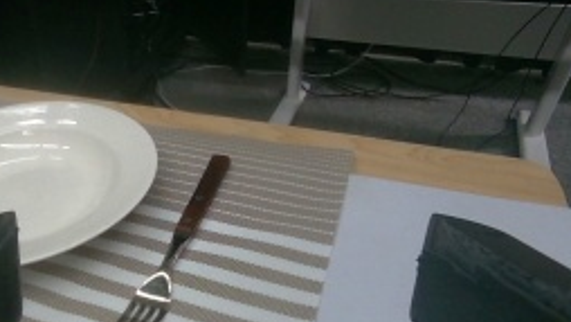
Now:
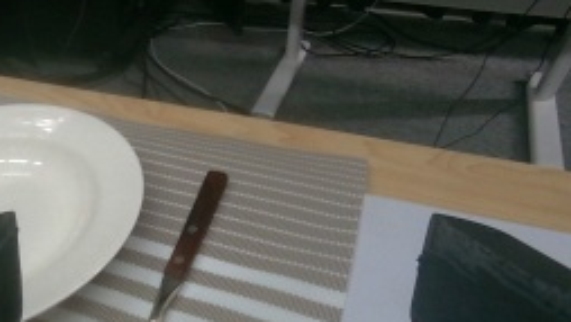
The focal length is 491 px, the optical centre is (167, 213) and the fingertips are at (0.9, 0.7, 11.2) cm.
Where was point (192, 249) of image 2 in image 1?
[199, 213]
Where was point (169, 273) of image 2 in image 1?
[178, 231]
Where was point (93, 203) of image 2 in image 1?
[113, 177]
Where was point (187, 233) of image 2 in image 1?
[194, 200]
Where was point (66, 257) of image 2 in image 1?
[91, 215]
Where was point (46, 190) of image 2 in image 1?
[72, 168]
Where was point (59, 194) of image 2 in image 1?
[84, 171]
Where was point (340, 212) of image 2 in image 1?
[328, 187]
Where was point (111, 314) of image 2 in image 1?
[128, 262]
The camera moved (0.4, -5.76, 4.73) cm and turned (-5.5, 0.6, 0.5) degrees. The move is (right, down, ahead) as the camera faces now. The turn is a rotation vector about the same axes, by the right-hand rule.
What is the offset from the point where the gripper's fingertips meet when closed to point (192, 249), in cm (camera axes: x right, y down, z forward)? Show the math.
Same point in image 1: (199, 213)
Lens distortion: small
Without the rotation = (199, 213) rotated by (5.5, -0.6, -0.5) degrees = (194, 165)
Disparity in y = 165 - 249 = -84 px
Pixels from centre = 165 - 213 = -48 px
Depth = (focal length * move down - pixels from centre * move ahead) / disparity = (491 * (-5.76) - (-48) * 4.73) / (-84) = (-2828.16 - (-227.04)) / (-84) = -2601.12 / (-84) = 31.0 cm
Right of the camera = (x - centre x) * depth / focal length = (192 - 167) * 31.0 / 491 = 1.6 cm
Down from the camera = (y - centre y) * depth / focal length = (249 - 213) * 31.0 / 491 = 2.3 cm
Offset = (right, down, depth) - fingertips = (1.6, 2.3, 31.0) - (0.9, 0.7, 11.2) = (0.7, 1.6, 19.8) cm
Between the fingers? no
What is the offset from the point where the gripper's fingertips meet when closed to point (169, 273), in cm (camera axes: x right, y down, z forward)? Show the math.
Same point in image 1: (178, 231)
Lens distortion: small
Without the rotation = (178, 231) rotated by (5.5, -0.6, -0.5) degrees = (173, 184)
Disparity in y = 184 - 273 = -89 px
Pixels from centre = 184 - 213 = -29 px
Depth = (focal length * move down - pixels from centre * move ahead) / disparity = (491 * (-5.76) - (-29) * 4.73) / (-89) = (-2828.16 - (-137.17)) / (-89) = -2690.99 / (-89) = 30.2 cm
Right of the camera = (x - centre x) * depth / focal length = (169 - 167) * 30.2 / 491 = 0.1 cm
Down from the camera = (y - centre y) * depth / focal length = (273 - 213) * 30.2 / 491 = 3.7 cm
Offset = (right, down, depth) - fingertips = (0.1, 3.7, 30.2) - (0.9, 0.7, 11.2) = (-0.8, 3.0, 19.0) cm
Between the fingers? no
